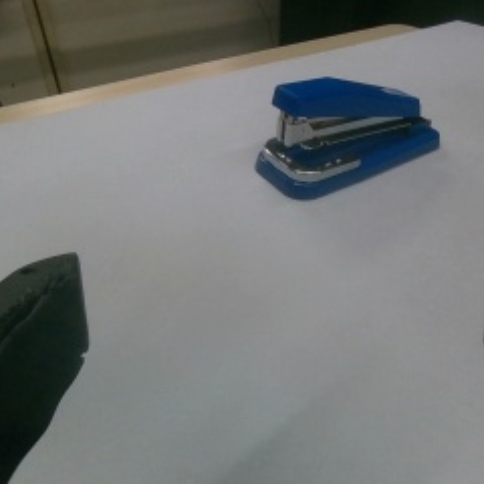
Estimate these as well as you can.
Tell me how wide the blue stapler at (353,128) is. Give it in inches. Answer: About 2.7 inches
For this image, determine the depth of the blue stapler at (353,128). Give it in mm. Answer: About 288 millimetres
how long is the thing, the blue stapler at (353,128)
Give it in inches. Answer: About 4.5 inches
